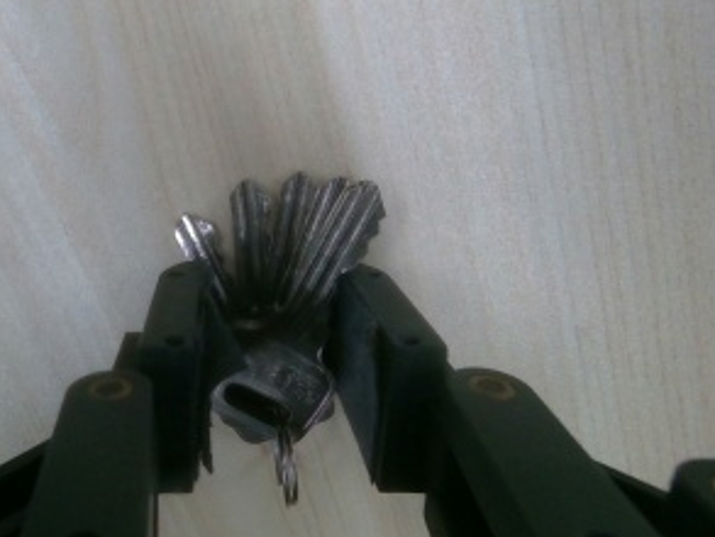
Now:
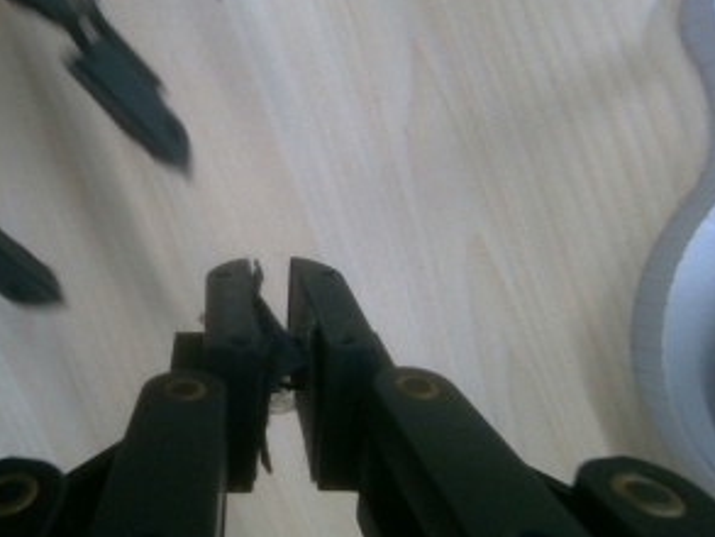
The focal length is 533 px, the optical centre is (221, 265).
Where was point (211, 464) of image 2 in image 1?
on the gripper
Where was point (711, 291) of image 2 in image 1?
out of view
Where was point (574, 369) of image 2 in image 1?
out of view
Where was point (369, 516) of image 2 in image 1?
on the gripper
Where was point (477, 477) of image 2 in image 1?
on the gripper
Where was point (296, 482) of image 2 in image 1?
hidden
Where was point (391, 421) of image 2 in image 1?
on the gripper
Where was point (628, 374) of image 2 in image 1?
out of view
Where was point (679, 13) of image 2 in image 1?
out of view
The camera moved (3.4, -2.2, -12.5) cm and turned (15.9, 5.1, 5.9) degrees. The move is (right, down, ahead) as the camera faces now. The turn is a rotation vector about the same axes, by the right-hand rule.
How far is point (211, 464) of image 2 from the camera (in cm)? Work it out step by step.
In image 1: it moves with the camera, so can't triangulate
Depth ≈ 5.8 cm
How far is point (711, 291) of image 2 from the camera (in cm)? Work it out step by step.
In image 1: out of view, so can't triangulate
Depth ≈ 22.5 cm
